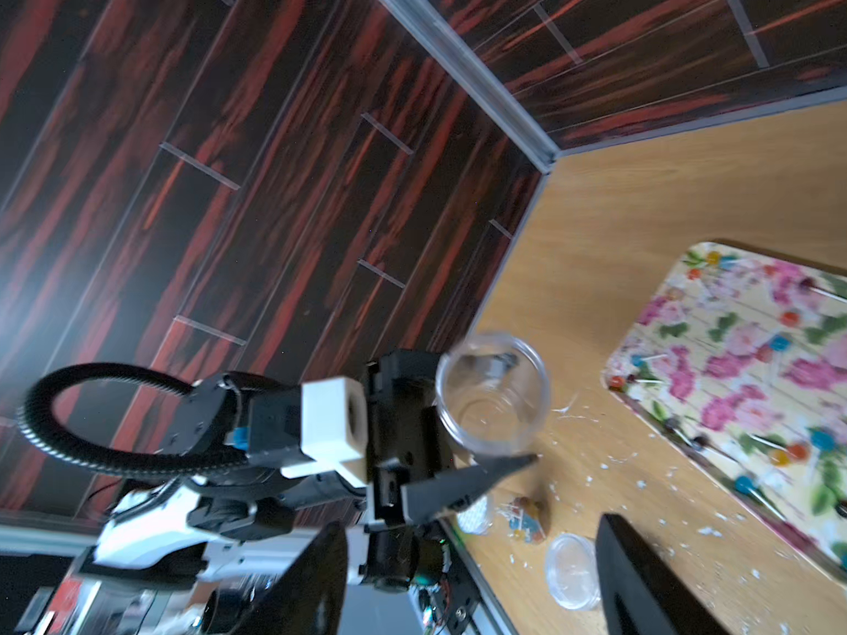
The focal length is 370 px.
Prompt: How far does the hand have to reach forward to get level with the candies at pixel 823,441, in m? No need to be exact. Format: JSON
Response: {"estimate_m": 0.18}

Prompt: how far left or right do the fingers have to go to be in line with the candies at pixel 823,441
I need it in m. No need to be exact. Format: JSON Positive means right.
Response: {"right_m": 0.30}

